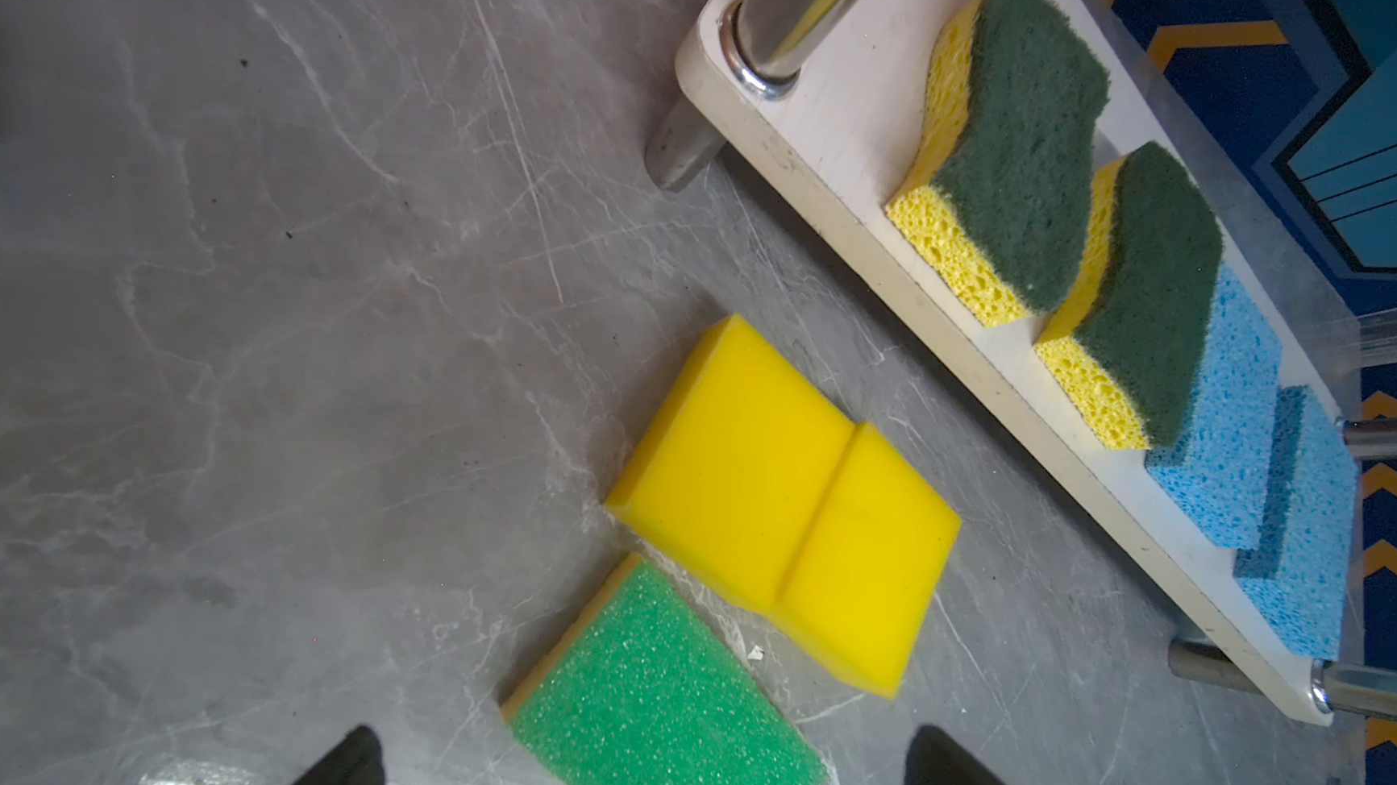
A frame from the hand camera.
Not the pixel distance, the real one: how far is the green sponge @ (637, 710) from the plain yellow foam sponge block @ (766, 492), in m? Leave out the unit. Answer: 0.09
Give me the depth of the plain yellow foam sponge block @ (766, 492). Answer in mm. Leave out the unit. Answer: 211
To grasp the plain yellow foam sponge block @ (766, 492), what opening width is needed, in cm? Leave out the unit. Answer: 9
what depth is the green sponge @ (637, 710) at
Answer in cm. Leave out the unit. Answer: 19
